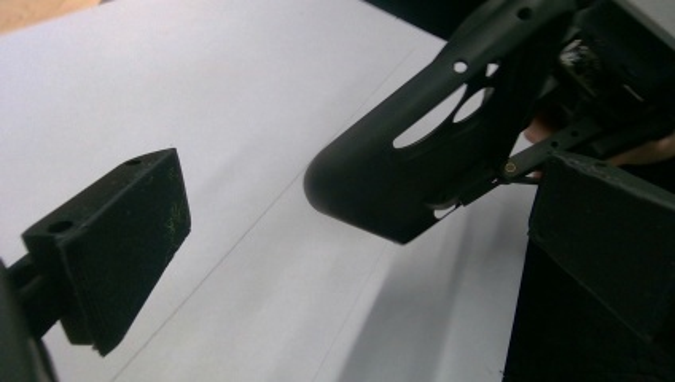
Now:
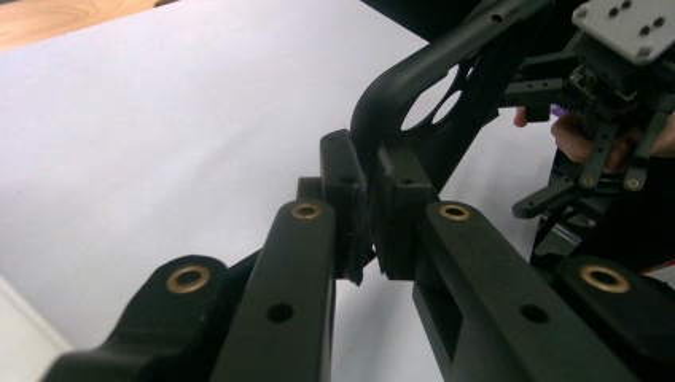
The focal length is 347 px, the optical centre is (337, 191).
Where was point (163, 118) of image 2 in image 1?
[99, 126]
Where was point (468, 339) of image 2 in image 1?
on the gripper
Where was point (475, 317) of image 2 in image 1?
on the gripper
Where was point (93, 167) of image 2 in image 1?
[11, 189]
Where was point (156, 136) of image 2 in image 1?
[91, 146]
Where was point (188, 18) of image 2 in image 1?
[133, 15]
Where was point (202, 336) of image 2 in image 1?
on the gripper
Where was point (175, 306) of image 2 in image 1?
on the gripper
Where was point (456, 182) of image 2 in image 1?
hidden
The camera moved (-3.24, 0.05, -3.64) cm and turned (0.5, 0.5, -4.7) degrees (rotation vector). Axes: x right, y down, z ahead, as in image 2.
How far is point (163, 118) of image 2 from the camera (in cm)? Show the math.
Match in image 1: (99, 126)
Lens distortion: small
With the camera's turn undone = (99, 126) rotated by (-0.5, -0.5, 4.7) degrees = (101, 109)
Parallax in x = 101 − 163 = -62 px
Pixels from centre = 101 − 337 = -236 px
Depth = (focal length × move right − pixels from centre × move ahead) ÷ parallax = (347 × (-3.24) − (-236) × (-3.64)) ÷ (-62) = (-1124.28 − 859.04) ÷ (-62) = -1983.32 ÷ (-62) = 32.0 cm
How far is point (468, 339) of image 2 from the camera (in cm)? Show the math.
Match in image 1: it moves with the camera, so can't triangulate
Depth by eye ≈ 6.1 cm
